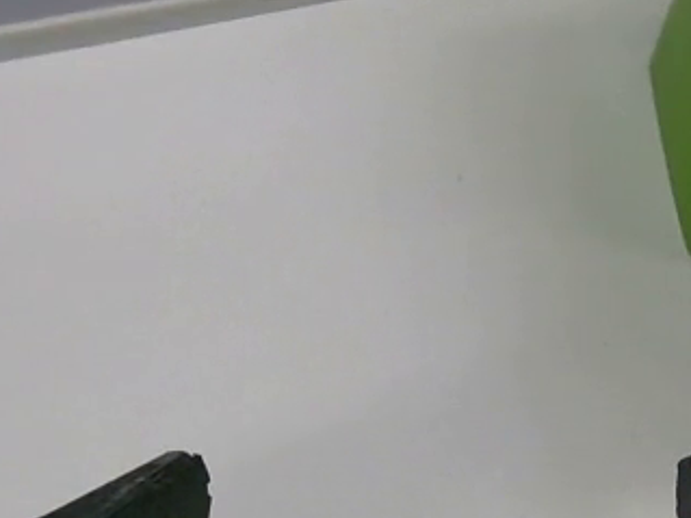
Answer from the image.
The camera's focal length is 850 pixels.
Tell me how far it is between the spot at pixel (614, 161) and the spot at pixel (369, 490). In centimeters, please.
31.3
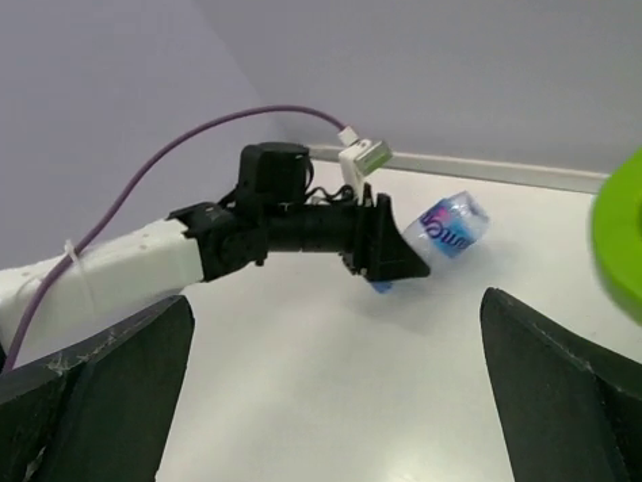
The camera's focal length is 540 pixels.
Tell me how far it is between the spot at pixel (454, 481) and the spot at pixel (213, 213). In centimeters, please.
36.0
